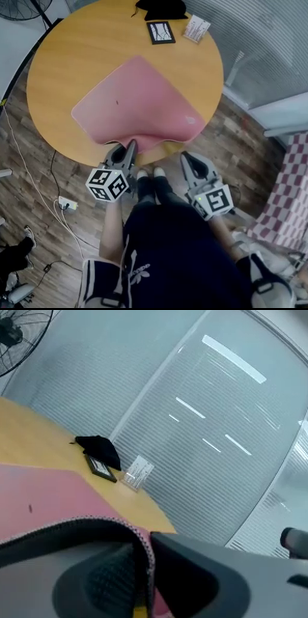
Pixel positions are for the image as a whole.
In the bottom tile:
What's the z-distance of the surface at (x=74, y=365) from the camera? Its depth is about 88.2 centimetres.
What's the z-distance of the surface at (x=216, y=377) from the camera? Its depth is about 91.9 centimetres.
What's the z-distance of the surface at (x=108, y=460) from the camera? Its depth is about 72.3 centimetres.
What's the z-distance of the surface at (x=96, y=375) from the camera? Its depth is about 89.6 centimetres.
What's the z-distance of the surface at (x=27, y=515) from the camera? Its depth is about 18.1 centimetres.
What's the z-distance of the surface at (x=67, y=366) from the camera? Its depth is about 88.0 centimetres.
